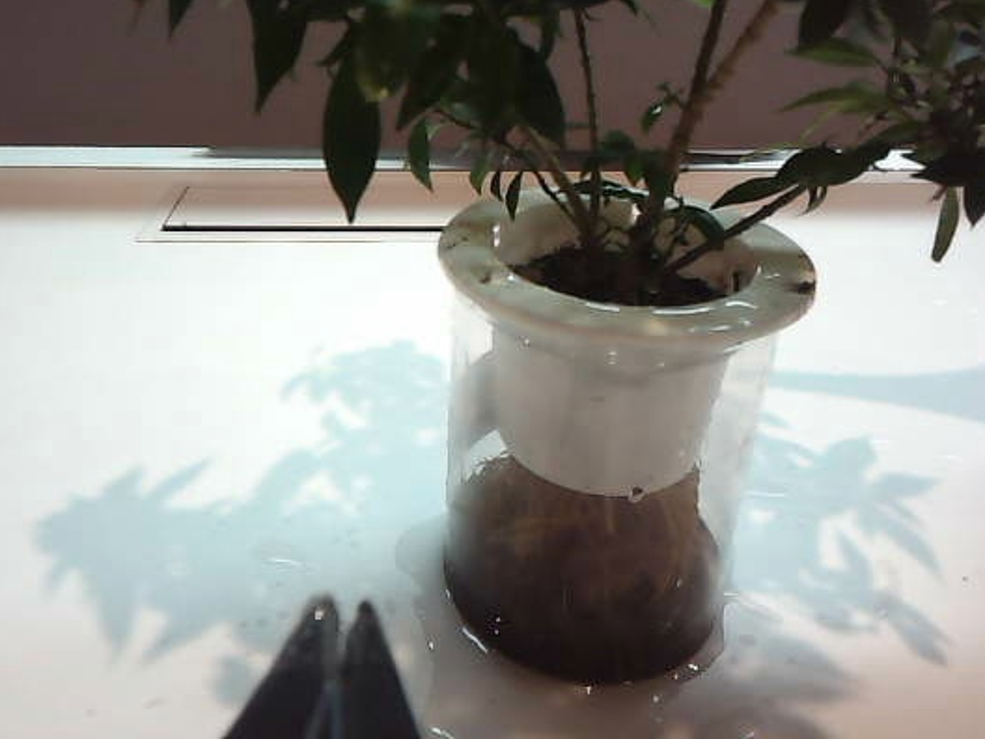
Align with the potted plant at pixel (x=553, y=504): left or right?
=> I'm going with right.
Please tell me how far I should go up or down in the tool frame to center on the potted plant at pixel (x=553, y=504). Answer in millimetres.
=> Shift 108 mm down.
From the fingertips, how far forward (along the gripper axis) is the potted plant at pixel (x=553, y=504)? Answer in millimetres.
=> Looks like 136 mm.
